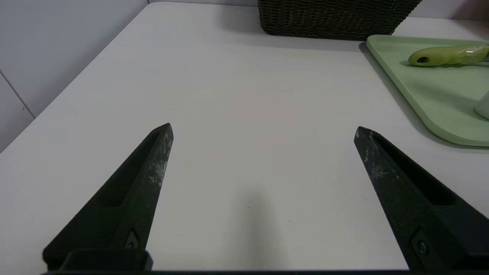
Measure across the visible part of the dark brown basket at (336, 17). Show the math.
Actual size: about 24.1 cm
Edge pixels: (259, 20), (403, 20)
Apparent size = 403 - 259 = 144 px
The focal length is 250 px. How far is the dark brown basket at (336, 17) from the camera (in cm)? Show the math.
Distance from the camera = focal length * actual size / apparent size = 250 * 24.1 / 144 = 41.8 cm
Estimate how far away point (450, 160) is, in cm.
23.8
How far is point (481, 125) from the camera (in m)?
0.28
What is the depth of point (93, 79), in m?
0.32
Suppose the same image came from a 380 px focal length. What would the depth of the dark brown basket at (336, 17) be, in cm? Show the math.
Distance from the camera = focal length * actual size / apparent size = 380 * 24.1 / 144 = 63.6 cm
